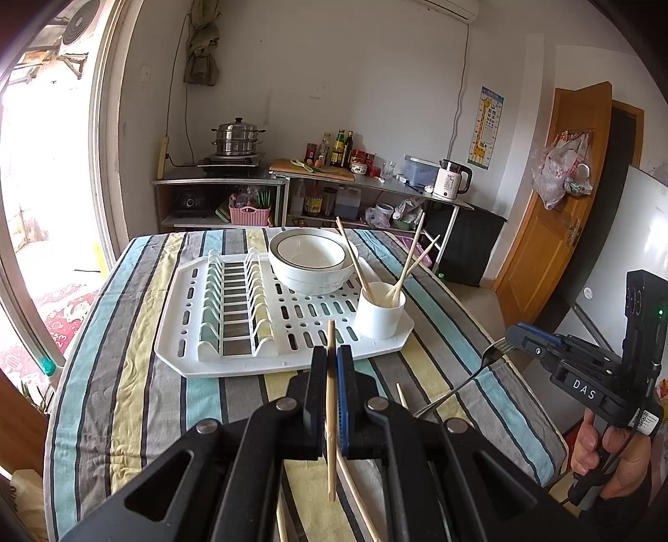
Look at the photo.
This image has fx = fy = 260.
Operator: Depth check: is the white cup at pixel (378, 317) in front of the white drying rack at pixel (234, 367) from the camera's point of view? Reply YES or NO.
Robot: NO.
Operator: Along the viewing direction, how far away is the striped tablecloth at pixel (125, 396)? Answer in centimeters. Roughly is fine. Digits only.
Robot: 22
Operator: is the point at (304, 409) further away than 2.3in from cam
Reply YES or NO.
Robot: YES.
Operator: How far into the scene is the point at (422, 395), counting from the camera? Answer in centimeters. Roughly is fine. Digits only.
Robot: 31
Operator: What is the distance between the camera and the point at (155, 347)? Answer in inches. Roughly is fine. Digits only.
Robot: 11
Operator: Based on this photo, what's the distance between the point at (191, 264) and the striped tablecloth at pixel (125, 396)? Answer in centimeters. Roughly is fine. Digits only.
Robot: 30
